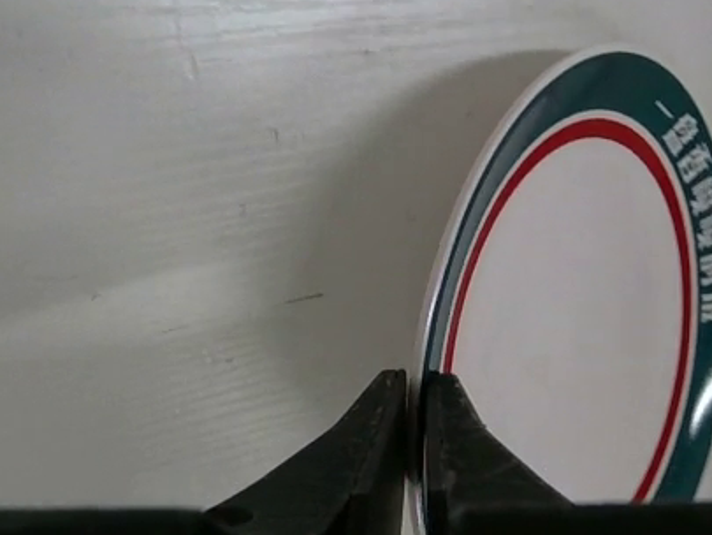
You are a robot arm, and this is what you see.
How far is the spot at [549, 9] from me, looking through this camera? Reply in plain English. Looking through the camera, the spot at [549, 9] is about 19.1 centimeters away.
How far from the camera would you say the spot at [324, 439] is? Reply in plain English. The spot at [324, 439] appears at a camera distance of 10.2 centimeters.
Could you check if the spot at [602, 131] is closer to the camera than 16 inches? yes
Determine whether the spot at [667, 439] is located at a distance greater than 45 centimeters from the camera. no
